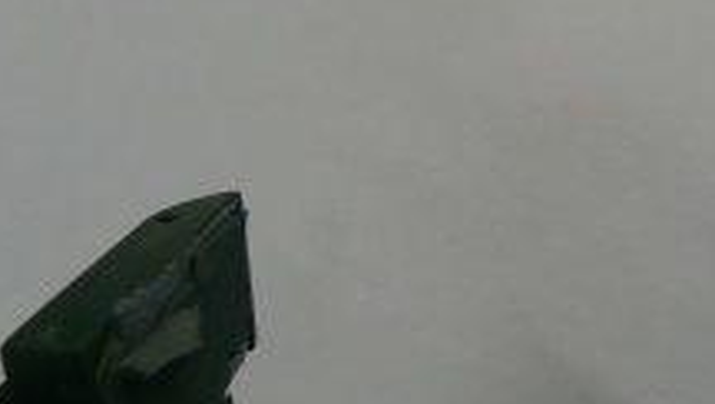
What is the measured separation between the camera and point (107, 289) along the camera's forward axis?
7.7 centimetres

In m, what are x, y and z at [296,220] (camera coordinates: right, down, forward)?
(-0.013, 0.004, 0.170)

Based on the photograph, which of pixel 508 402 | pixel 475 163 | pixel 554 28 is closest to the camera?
pixel 508 402

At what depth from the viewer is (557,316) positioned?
0.148m

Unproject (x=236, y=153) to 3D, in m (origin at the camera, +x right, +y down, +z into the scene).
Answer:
(-0.029, -0.012, 0.183)

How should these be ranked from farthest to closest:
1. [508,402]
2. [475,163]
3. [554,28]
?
[554,28] → [475,163] → [508,402]

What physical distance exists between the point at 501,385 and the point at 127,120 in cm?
11.6

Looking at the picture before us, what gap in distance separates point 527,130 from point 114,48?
0.380ft

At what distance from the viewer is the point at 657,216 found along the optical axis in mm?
156

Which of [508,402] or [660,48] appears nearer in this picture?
[508,402]

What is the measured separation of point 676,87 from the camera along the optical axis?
175mm

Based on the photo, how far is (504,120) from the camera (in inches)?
6.96

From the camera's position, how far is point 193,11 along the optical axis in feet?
0.702

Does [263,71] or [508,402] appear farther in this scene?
[263,71]

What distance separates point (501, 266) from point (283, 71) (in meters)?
0.081

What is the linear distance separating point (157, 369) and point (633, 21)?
16.1 cm

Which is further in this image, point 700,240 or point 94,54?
point 94,54

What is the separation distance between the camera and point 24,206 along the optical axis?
0.183 meters

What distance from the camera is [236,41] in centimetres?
20.5

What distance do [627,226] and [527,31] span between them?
6.5 cm

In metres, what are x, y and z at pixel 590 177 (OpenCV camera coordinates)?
(0.055, -0.006, 0.164)

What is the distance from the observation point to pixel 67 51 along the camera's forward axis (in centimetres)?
21.1

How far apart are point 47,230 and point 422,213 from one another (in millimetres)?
86
